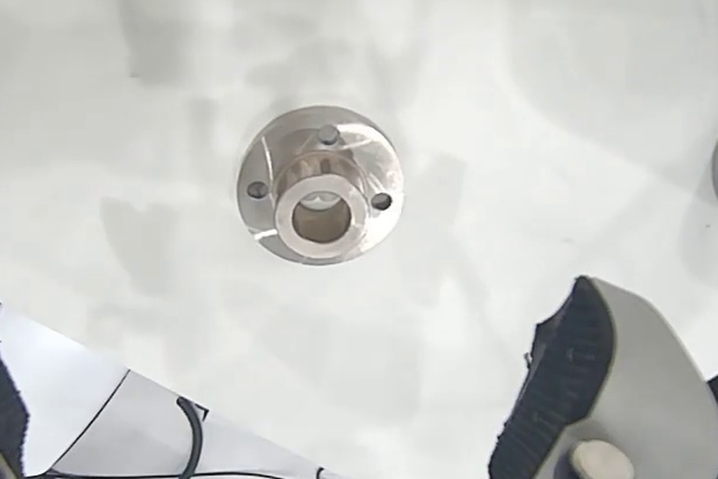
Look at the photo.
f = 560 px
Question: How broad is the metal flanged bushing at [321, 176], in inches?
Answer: about 2.2 in

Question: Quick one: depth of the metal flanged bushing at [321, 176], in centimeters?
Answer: about 17.2 cm

